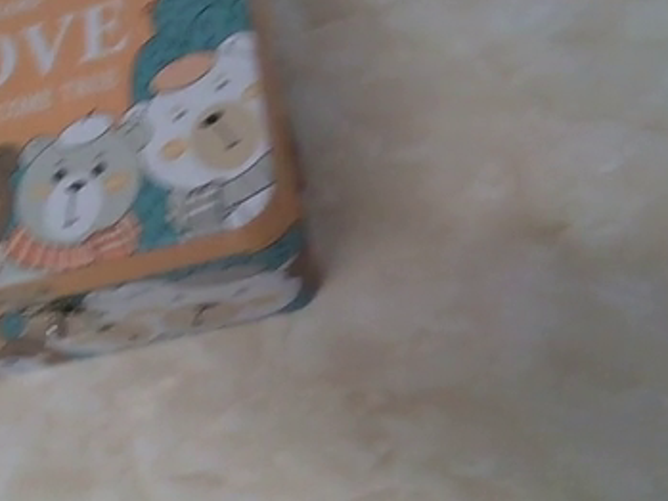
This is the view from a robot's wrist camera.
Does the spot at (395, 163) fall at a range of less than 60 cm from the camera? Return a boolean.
true
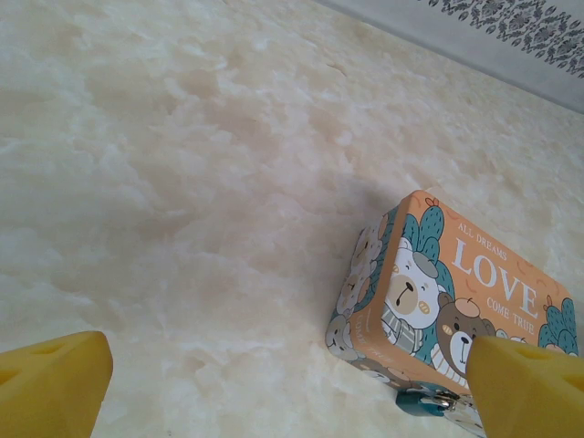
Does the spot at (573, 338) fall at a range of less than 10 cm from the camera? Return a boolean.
false
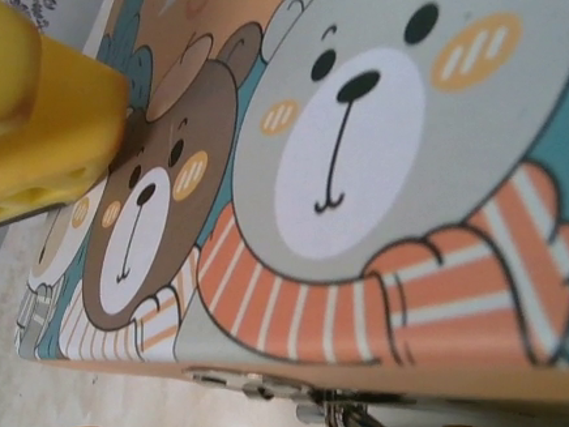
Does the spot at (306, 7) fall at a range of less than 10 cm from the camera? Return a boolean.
true
